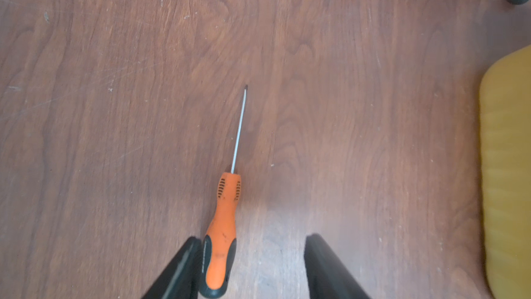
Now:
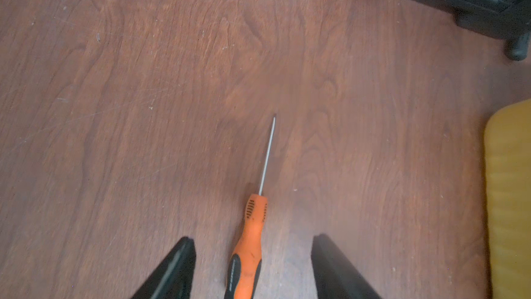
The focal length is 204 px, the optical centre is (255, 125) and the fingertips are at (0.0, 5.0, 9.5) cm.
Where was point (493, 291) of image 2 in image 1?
[486, 255]
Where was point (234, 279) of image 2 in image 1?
[206, 261]
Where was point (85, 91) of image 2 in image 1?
[37, 77]
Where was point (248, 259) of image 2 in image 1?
[220, 239]
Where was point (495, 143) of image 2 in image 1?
[490, 99]
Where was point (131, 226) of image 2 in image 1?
[100, 214]
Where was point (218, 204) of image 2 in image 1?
[189, 185]
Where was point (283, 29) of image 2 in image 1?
out of view
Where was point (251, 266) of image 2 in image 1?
[223, 246]
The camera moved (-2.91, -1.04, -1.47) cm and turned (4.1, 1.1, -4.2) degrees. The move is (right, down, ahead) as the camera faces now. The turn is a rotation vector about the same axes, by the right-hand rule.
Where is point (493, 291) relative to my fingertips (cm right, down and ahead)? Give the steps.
Same point in image 1: (486, 255)
Lens distortion: small
Corrected for the turn = (486, 255) rotated by (-4.1, -1.1, 4.2) degrees = (478, 291)
Disparity in x = 478 − 493 = -15 px
Pixels from centre = 478 − 255 = 223 px
Depth = (focal length × move right − pixels from centre × move ahead) / disparity = (204 × (-2.91) − 223 × (-1.47)) / (-15) = (-593.64 − (-327.81)) / (-15) = -265.83 / (-15) = 17.7 cm
Right of the camera ≈ 20.7 cm
Down from the camera ≈ 13.5 cm
From the fingertips = (right, down, depth) − fingertips = (20.7, 13.5, 17.7) − (0.0, 5.0, 9.5) = (20.7, 8.5, 8.2) cm
Between the fingers? no
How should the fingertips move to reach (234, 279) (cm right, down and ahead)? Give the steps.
Same point in image 1: (206, 261)
Lens distortion: small
Corrected for the turn = (206, 261) rotated by (-4.1, -1.1, 4.2) degrees = (188, 280)
Disparity in x = 188 − 234 = -46 px
Pixels from centre = 188 − 255 = -67 px
Depth = (focal length × move right − pixels from centre × move ahead) / disparity = (204 × (-2.91) − (-67) × (-1.47)) / (-46) = (-593.64 − 98.49) / (-46) = -692.13 / (-46) = 15.0 cm
Right of the camera ≈ -1.6 cm
Down from the camera ≈ 10.6 cm
From the fingertips = (right, down, depth) − fingertips = (-1.6, 10.6, 15.0) − (0.0, 5.0, 9.5) = (-1.6, 5.6, 5.5) cm
Between the fingers? no
